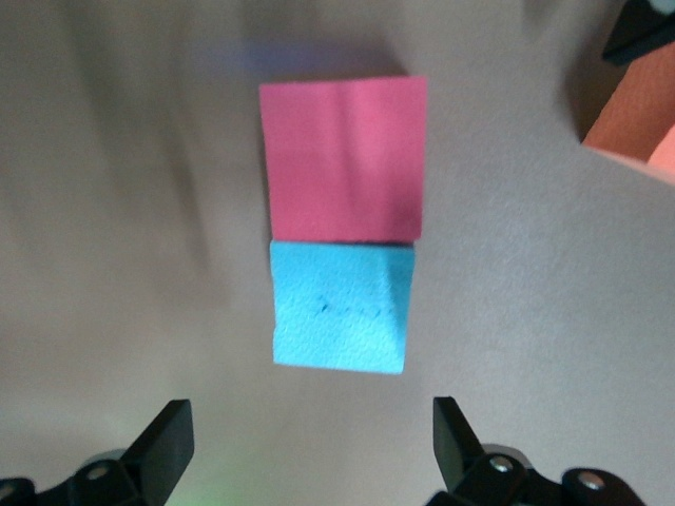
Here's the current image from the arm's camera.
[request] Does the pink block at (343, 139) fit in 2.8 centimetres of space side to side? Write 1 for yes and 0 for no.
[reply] 0
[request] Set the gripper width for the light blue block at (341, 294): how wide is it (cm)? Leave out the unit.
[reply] 5.6
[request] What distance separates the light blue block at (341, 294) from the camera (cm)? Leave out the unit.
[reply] 16.8
